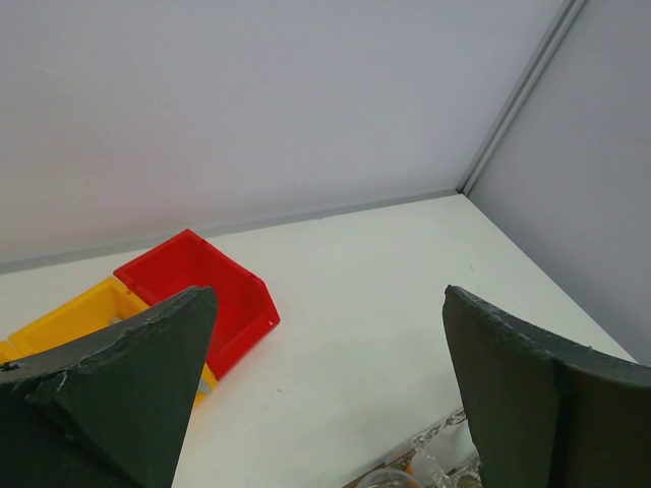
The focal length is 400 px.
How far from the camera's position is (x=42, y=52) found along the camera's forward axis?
41.2cm

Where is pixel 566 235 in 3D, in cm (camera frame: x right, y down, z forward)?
(49.2, -2.6, 81.1)

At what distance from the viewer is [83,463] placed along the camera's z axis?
7.5 cm

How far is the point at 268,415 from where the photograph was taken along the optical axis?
486 millimetres

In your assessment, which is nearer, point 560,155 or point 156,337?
point 156,337

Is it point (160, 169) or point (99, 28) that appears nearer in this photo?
point (99, 28)

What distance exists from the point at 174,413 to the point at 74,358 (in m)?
0.044

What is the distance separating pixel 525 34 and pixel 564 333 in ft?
1.811

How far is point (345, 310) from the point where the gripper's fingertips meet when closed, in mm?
486

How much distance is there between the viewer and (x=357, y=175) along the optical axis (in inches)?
31.31

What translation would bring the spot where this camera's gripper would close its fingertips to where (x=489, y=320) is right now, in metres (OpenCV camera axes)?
(0.043, 0.001, -0.044)

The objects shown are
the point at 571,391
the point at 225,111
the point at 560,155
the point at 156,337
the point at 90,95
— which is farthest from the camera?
the point at 560,155

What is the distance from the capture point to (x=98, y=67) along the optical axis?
1.464ft

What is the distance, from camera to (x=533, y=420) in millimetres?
82

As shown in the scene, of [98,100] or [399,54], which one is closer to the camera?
[98,100]

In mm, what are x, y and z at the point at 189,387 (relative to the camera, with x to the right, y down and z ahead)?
(-44, 45, 127)

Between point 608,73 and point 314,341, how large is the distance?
2.257ft

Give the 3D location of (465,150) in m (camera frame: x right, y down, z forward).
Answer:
(0.319, -0.222, 0.910)

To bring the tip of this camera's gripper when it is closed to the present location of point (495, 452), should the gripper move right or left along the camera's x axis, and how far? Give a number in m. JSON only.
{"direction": "right", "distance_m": 0.043}

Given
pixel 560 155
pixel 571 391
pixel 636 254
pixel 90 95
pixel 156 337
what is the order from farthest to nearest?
1. pixel 560 155
2. pixel 636 254
3. pixel 90 95
4. pixel 156 337
5. pixel 571 391

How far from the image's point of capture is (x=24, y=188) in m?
0.503

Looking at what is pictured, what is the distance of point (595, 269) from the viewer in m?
0.773

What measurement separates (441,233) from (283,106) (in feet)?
1.397

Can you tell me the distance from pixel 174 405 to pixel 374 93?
640 millimetres

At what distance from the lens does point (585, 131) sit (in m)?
0.743

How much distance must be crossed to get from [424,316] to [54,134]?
579mm

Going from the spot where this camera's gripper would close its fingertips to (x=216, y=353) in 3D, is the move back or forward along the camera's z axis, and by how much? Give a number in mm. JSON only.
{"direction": "forward", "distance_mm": 325}
